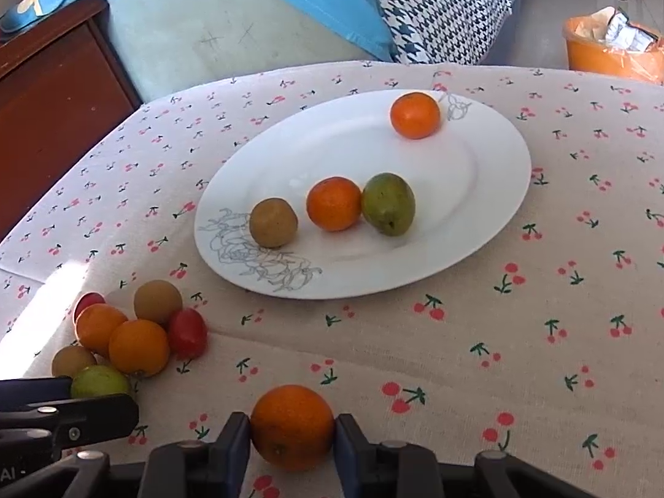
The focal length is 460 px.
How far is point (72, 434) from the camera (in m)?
0.151
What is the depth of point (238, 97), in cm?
43.4
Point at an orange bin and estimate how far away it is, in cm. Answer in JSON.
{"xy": [586, 55], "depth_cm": 50.6}
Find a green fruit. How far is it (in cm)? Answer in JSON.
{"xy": [388, 199], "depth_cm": 21.2}
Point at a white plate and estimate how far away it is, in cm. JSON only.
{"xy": [467, 174], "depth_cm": 23.7}
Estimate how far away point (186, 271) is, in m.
0.273
